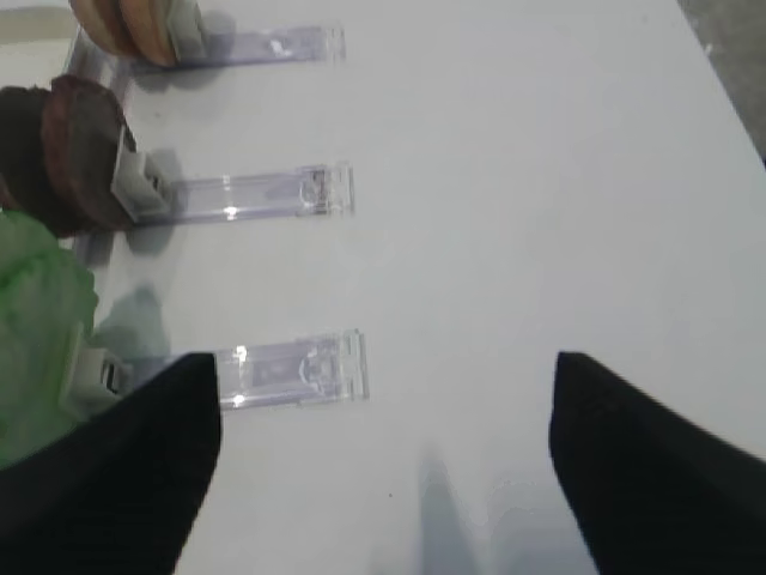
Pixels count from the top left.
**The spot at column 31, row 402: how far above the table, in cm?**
7

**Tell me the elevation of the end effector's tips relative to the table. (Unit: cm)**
19

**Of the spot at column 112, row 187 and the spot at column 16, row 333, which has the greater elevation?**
spot at column 16, row 333

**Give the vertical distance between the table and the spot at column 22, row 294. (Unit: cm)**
9

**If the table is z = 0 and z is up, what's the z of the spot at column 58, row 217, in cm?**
4

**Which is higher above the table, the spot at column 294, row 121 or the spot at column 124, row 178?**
spot at column 124, row 178

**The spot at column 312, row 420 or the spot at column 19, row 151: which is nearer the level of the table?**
spot at column 312, row 420

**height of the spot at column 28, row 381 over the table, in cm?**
8

